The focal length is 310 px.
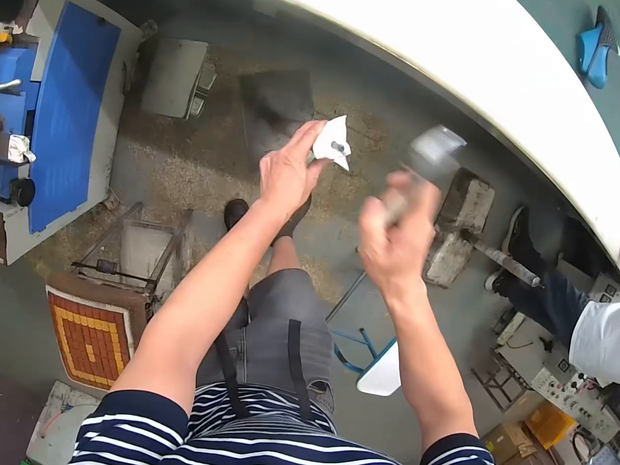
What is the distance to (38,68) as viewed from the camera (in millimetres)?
362

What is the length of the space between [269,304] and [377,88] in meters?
0.891

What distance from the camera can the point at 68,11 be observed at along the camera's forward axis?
1.166 ft

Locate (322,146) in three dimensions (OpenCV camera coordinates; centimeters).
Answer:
(1.9, -12.2, 42.1)

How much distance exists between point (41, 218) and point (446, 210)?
1516 mm

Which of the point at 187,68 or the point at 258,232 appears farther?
the point at 187,68

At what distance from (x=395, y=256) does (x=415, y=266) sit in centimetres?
2.8

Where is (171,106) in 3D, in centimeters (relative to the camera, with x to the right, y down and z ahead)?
(-43.1, -39.1, 81.9)

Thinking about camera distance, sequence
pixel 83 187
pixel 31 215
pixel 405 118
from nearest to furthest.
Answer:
pixel 31 215
pixel 83 187
pixel 405 118

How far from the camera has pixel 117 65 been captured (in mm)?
706

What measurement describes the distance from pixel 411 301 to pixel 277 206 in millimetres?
215

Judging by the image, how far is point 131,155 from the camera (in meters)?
0.984

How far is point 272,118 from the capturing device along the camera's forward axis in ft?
3.466

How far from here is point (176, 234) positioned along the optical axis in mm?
898

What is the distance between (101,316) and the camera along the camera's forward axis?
50.7 centimetres

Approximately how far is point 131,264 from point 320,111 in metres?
0.896

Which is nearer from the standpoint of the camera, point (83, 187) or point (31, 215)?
point (31, 215)

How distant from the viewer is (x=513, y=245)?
4.796ft

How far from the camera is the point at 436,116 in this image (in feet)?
3.796

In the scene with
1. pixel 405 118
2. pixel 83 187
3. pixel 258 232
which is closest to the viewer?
pixel 258 232

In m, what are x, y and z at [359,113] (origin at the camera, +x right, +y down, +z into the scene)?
(0.201, -0.464, 1.122)

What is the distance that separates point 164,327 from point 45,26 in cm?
64.6

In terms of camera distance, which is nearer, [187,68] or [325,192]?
[187,68]
